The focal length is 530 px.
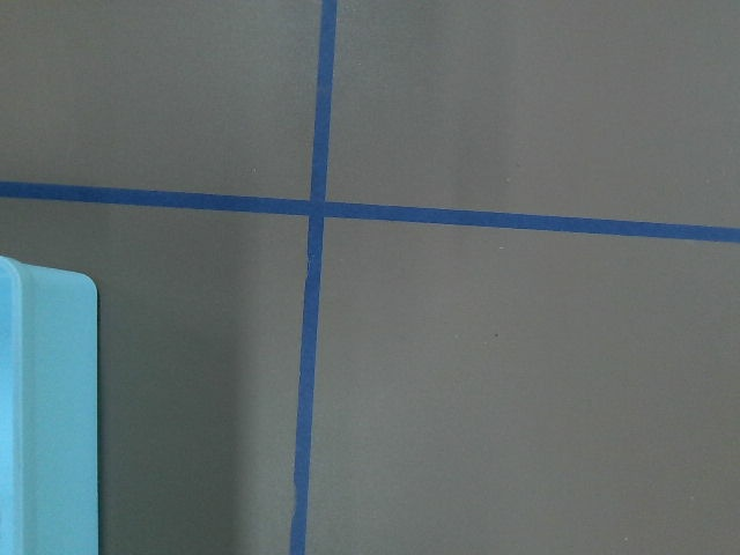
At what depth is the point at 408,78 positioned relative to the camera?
0.356 meters

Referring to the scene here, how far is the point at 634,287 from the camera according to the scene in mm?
371

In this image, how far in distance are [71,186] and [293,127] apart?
14.7 centimetres

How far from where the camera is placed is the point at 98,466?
1.135 feet

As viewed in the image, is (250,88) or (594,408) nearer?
(250,88)

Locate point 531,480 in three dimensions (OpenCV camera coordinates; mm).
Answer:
(111, 142, 369)

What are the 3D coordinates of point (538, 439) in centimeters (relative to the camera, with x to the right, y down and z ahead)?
(11.6, 11.4, 36.8)

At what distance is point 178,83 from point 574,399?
33.9 centimetres

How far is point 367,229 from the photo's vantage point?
35.6cm

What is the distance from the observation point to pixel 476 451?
0.365 m

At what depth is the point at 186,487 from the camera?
1.150 feet

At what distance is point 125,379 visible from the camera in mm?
346

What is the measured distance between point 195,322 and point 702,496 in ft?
1.229

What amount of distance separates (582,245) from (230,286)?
0.240 m

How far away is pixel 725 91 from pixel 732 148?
4.0 cm

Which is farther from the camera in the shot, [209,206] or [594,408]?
[594,408]

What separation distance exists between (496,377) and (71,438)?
10.39 inches

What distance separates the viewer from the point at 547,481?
0.369 m

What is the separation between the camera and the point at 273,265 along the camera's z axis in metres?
0.352

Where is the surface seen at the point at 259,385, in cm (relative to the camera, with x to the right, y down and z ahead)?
(-7.3, 7.3, 35.3)
